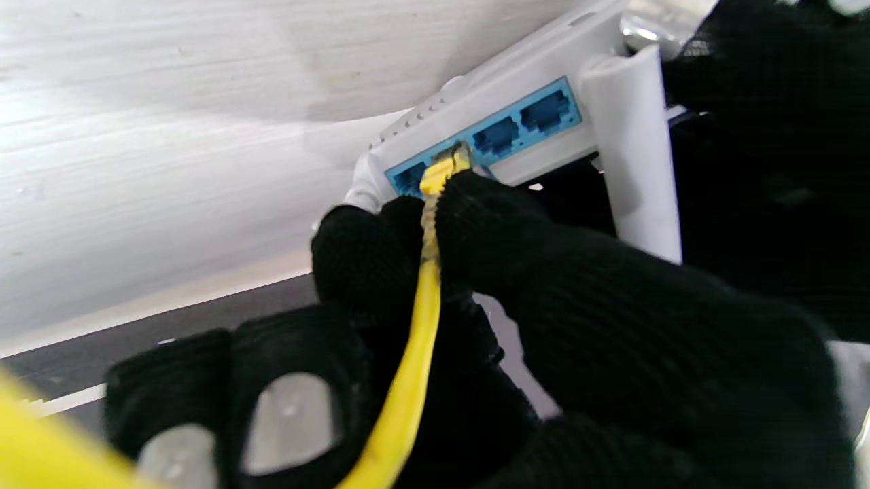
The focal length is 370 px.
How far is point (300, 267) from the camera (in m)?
0.398
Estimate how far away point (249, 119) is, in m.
0.169
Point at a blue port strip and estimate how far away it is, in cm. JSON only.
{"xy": [530, 134], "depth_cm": 11.5}
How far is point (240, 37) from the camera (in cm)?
12.8
